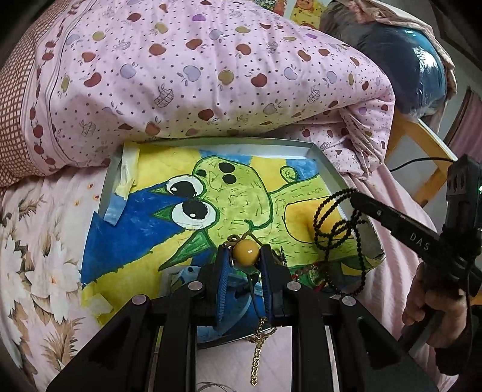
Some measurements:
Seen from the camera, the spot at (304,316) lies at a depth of 5.8 centimetres.
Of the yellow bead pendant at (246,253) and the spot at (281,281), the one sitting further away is the yellow bead pendant at (246,253).
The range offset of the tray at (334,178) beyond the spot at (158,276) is 13.7 centimetres.
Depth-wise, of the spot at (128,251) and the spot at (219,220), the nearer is the spot at (128,251).
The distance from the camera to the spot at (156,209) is 20.9 centimetres.
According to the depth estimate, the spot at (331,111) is 32.8 centimetres from the camera.
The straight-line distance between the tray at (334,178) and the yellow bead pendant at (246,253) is 26.1 centimetres.
